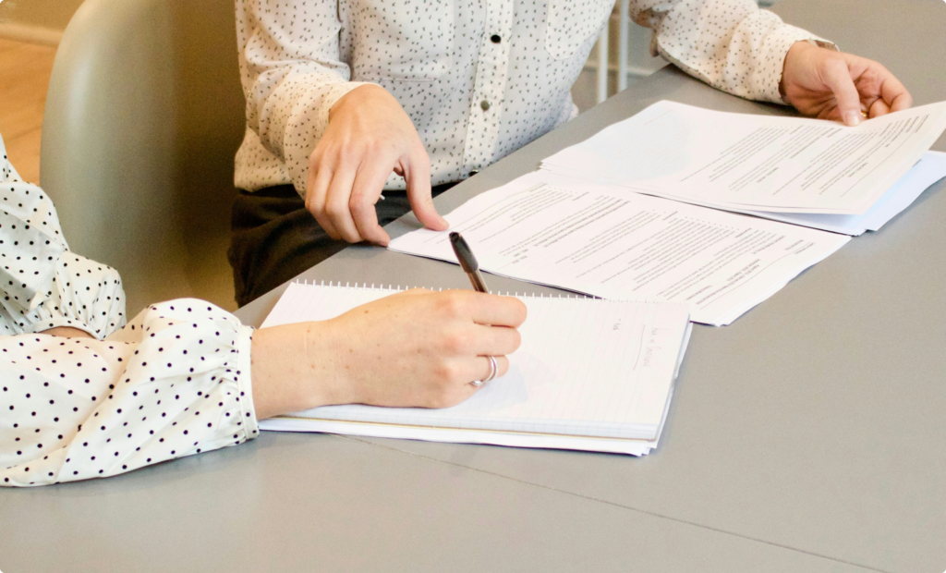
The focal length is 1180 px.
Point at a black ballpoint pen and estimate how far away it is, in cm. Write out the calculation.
Pixel: (467, 262)
Opposite edges: (452, 233), (486, 293)
Size in pixels = √((486 - 452)² + (293 - 233)²) = 69 px
Physical size ≈ 4.1 cm
Depth = focal length × physical size / size in pixels = 1180 × 4.1 / 69 = 70.1 cm
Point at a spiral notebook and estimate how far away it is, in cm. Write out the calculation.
Pixel: (541, 385)
Opposite edges: (261, 423), (677, 371)
Size in pixels = √((677 - 261)² + (423 - 371)²) = 419 px
Physical size ≈ 24.6 cm
Depth = focal length × physical size / size in pixels = 1180 × 24.6 / 419 = 69.3 cm
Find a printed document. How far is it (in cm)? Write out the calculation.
Pixel: (626, 243)
Opposite edges: (395, 239), (838, 247)
Size in pixels = √((838 - 395)² + (247 - 239)²) = 443 px
Physical size ≈ 31.6 cm
Depth = focal length × physical size / size in pixels = 1180 × 31.6 / 443 = 84.2 cm
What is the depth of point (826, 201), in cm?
86.9
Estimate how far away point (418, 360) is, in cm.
68.0
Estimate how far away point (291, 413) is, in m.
0.688
